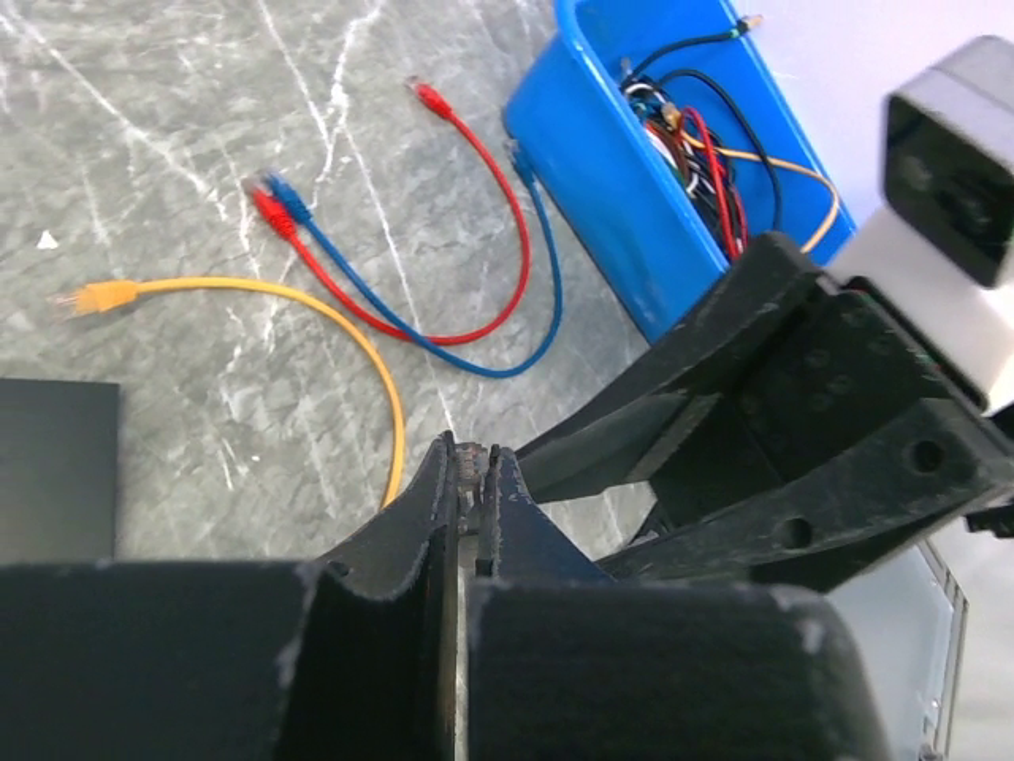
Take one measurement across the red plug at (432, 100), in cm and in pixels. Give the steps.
Actual span ≈ 4.0 cm
Endpoints: (414, 81), (448, 116)
Span in the image = √((448 − 414)² + (116 − 81)²) = 49 px
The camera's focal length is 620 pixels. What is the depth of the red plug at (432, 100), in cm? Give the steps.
Depth = focal length × actual span ÷ span in the image = 620 × 4.0 ÷ 49 = 50.6 cm
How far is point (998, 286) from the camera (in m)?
0.14
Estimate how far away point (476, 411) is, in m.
0.47
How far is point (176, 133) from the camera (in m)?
0.39
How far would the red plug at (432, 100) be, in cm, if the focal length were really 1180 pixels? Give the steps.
Depth = focal length × actual span ÷ span in the image = 1180 × 4.0 ÷ 49 = 96.3 cm
